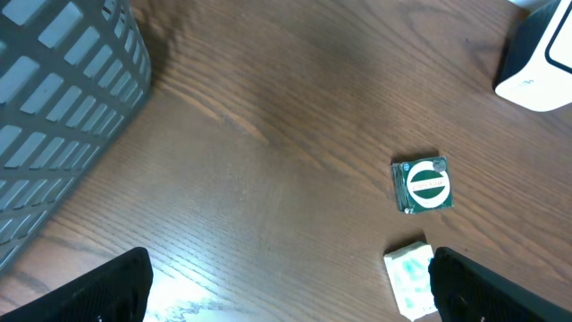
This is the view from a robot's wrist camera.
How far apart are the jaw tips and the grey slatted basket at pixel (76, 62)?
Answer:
17.6 cm
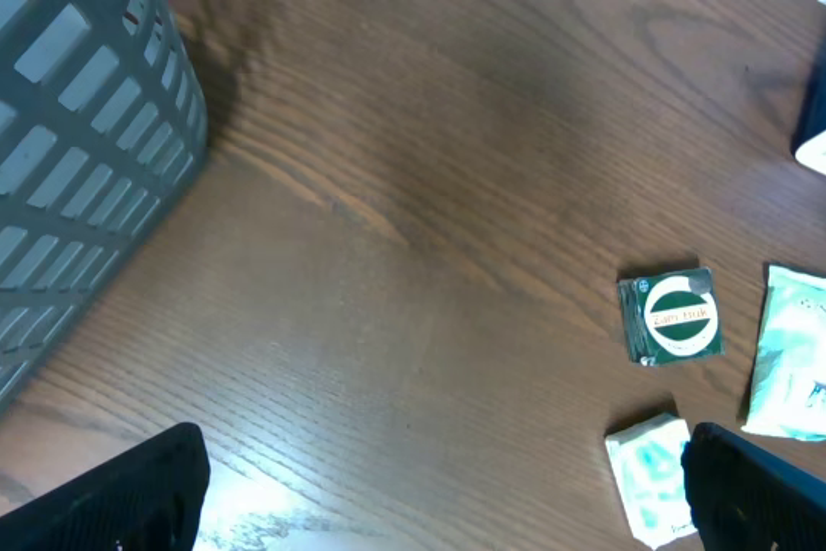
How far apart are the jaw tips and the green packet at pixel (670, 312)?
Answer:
29.7 cm
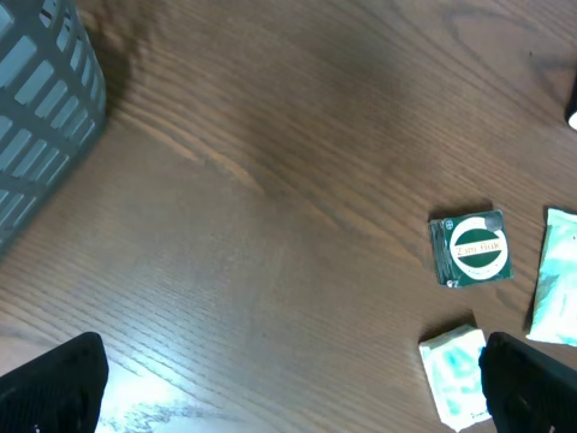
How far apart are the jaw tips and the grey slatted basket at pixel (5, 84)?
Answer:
17.6 cm
